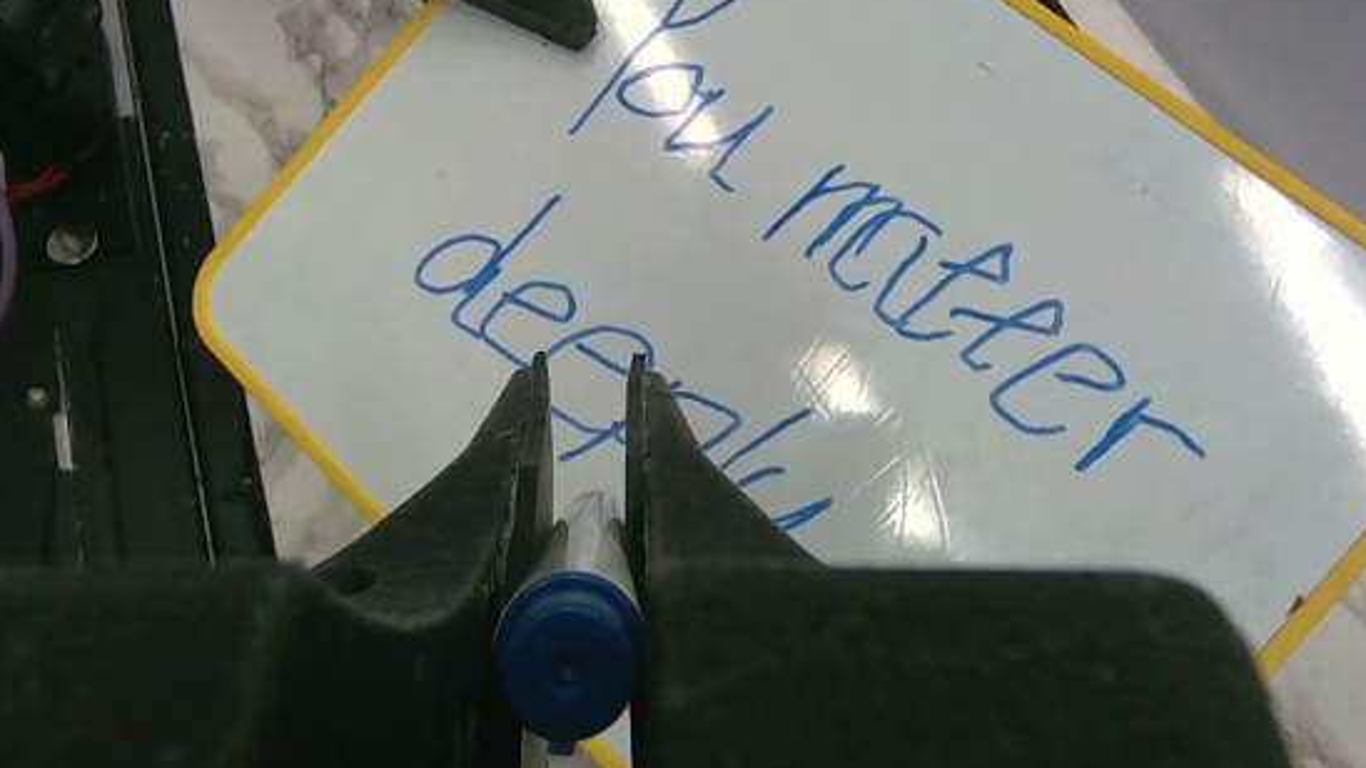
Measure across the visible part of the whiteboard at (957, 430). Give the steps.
Real span ~ 34.4 cm
Edges: (394, 50), (1286, 653)
Apparent span = sqrt((1286 - 394)**2 + (653 - 50)**2) = 1077 px
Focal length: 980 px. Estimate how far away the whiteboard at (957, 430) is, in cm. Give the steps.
Distance from the camera = focal length * real span / apparent span = 980 * 34.4 / 1077 = 31.3 cm
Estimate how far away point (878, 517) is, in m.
0.300
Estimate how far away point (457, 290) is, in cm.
34.2
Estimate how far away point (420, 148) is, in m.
0.355
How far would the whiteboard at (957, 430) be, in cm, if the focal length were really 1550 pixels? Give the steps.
Distance from the camera = focal length * real span / apparent span = 1550 * 34.4 / 1077 = 49.5 cm
